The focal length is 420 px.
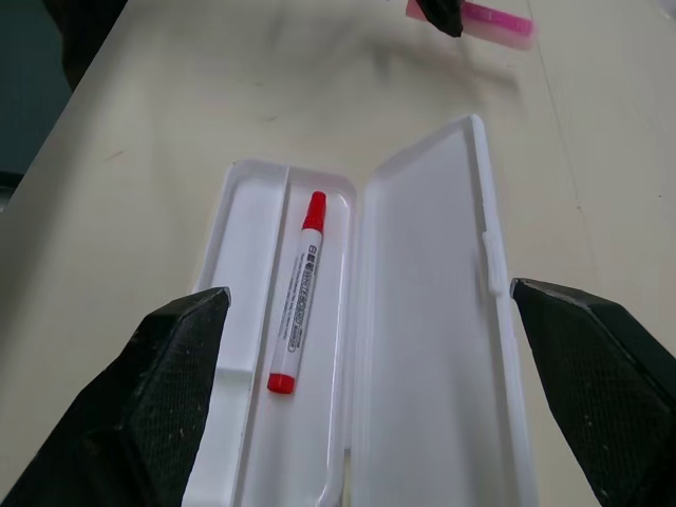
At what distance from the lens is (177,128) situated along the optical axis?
312mm

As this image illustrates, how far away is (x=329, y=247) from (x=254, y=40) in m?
0.225

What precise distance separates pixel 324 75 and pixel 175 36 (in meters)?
0.135

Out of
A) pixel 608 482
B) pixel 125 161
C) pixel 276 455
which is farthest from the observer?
pixel 125 161

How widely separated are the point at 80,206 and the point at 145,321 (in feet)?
0.769

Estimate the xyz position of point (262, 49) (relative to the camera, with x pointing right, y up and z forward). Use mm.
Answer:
(-64, 184, 374)

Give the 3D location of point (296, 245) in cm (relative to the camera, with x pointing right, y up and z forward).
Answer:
(-2.4, 0.4, 27.5)

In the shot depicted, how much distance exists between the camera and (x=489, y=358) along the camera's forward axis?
0.146 m

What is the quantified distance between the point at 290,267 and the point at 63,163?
172mm

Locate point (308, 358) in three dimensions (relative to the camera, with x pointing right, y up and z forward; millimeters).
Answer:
(-14, -62, 243)

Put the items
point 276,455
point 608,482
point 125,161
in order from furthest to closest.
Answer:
1. point 125,161
2. point 276,455
3. point 608,482

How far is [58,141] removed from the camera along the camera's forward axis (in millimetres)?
288

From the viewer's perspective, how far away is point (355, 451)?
0.221 m

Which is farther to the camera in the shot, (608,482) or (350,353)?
(350,353)

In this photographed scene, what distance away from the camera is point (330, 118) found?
0.346 m

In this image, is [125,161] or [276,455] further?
[125,161]

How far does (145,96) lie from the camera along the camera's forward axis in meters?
0.322

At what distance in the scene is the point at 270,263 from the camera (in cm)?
26.6

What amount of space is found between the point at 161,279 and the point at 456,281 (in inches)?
6.84

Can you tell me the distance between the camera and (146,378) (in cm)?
6.2

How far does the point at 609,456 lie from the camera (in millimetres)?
68

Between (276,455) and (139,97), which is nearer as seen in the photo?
(276,455)

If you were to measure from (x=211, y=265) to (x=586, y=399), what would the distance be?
0.735 feet
